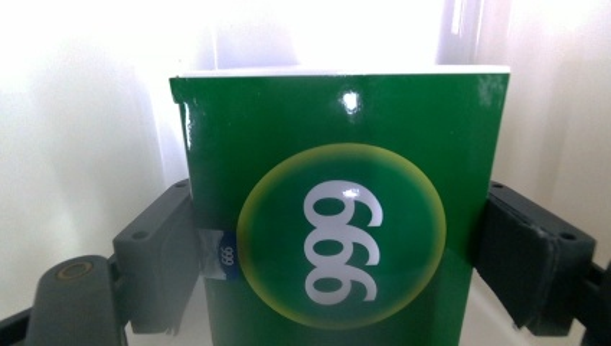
Estimate how far the green box near column 339, row 209 lies from the spot at pixel column 226, row 81 in the physical scene. Answer in millimetres. A rough figure will do.
Answer: 39
The spot at pixel column 330, row 39 is less than 60 mm from camera, true?
Answer: Nope
Range to the spot at pixel column 195, row 15? Answer in millimetres. A rough figure will do.
Answer: 142
